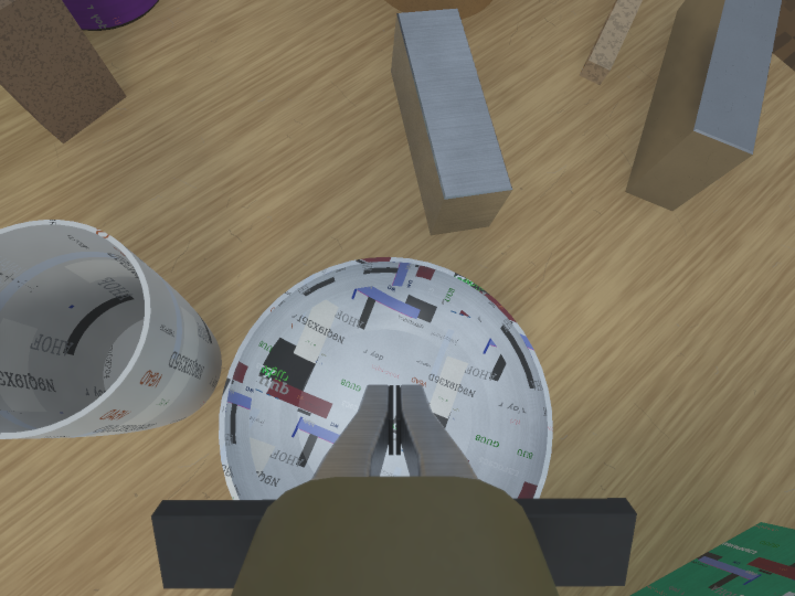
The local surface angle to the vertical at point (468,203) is 0 deg.
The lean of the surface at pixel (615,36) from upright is 90 deg.
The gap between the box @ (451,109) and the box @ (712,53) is 0.090 m.
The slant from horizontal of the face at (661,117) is 90 deg.
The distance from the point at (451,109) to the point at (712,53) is 0.141 m.
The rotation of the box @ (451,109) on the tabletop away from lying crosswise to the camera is 78 deg.
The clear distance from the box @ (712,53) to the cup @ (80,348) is 0.246 m.
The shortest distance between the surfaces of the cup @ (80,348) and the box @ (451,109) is 0.123 m.
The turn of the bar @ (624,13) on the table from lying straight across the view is 63 deg.
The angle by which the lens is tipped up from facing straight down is 17 deg.
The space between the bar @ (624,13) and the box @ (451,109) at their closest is 0.089 m.
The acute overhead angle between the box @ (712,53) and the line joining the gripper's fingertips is 67 deg.
